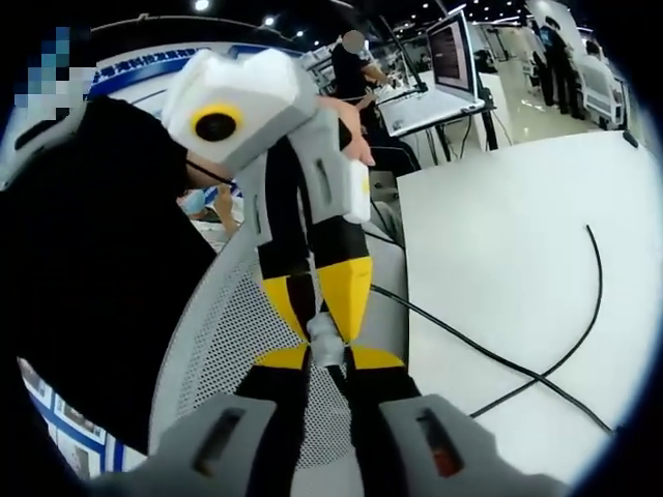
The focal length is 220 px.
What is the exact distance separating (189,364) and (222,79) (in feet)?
0.661

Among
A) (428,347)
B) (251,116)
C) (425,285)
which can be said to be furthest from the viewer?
(425,285)

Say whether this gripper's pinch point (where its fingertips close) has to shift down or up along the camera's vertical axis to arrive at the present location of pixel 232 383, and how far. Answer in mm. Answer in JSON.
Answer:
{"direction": "down", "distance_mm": 56}

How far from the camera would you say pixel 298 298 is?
13.2cm

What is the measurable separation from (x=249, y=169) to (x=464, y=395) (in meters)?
0.313

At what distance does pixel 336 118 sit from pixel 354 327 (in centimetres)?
11.6

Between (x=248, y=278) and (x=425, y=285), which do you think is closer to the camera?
(x=248, y=278)

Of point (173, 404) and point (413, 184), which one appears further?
point (413, 184)

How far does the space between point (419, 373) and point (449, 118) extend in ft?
1.661

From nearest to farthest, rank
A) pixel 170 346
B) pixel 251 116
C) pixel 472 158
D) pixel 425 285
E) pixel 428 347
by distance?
pixel 251 116, pixel 170 346, pixel 428 347, pixel 425 285, pixel 472 158

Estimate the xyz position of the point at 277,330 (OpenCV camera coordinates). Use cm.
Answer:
(-5.7, 8.3, 21.2)

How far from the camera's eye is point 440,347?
239mm

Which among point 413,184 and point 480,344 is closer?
point 480,344

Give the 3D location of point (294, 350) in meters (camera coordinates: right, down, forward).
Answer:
(-0.019, 0.051, 0.102)

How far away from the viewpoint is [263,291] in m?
0.223

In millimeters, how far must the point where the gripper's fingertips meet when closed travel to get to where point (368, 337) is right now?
158

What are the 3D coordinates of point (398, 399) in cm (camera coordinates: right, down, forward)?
(2.4, 5.3, 6.2)

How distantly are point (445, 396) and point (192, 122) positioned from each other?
0.333 m

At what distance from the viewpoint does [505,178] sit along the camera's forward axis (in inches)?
13.91

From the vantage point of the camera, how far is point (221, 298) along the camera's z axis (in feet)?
0.627

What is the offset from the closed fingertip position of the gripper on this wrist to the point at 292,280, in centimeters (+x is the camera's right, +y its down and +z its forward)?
(-2.8, -4.4, 0.5)

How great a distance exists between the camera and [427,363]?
234 millimetres

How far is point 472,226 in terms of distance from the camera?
33.4 cm

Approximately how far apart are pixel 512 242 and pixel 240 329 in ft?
1.312

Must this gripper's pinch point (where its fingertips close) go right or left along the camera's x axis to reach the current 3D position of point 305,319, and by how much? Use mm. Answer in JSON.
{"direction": "left", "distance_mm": 21}

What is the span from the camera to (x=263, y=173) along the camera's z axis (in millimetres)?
134

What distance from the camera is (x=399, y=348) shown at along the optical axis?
0.284 meters
